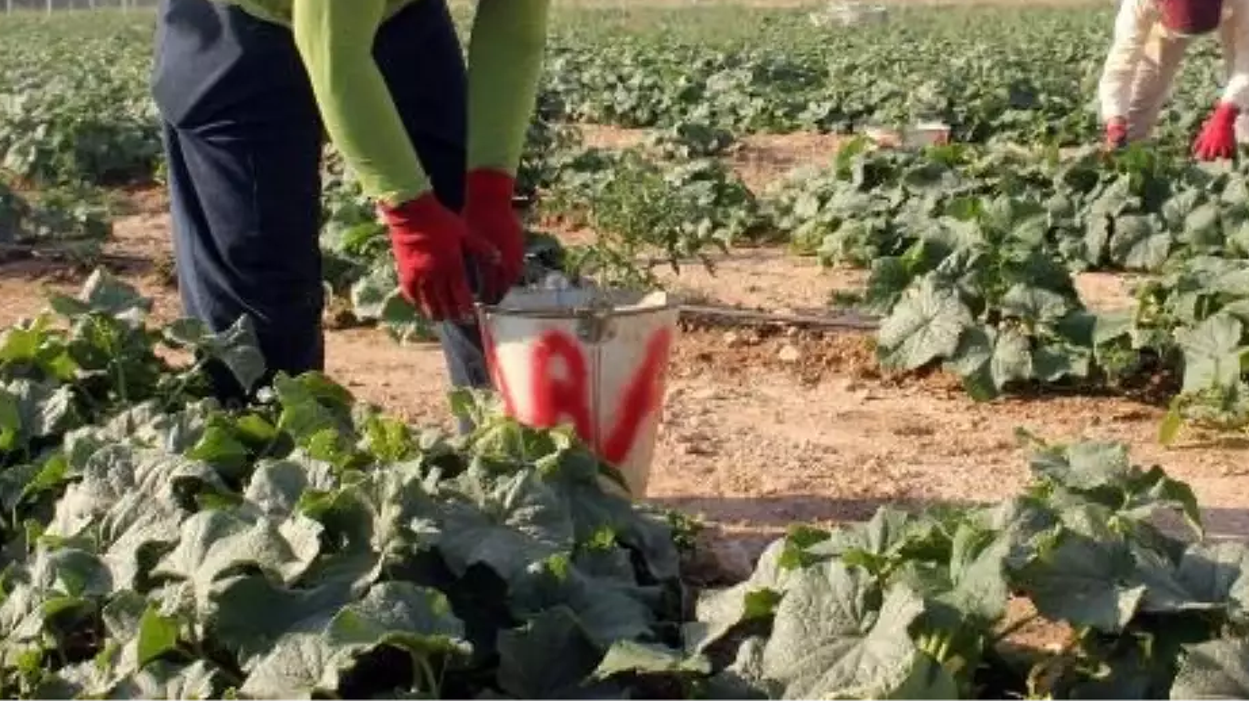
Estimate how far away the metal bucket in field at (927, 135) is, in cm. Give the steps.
Endpoints: (904, 135), (950, 134)
Actual span ≈ 22.0 cm
Apparent span = sqrt((950 - 904)^2 + (135 - 134)^2) = 46 px
Focal length ≈ 1930 px
Depth = focal length * actual span / apparent span = 1930 * 22.0 / 46 = 923.0 cm
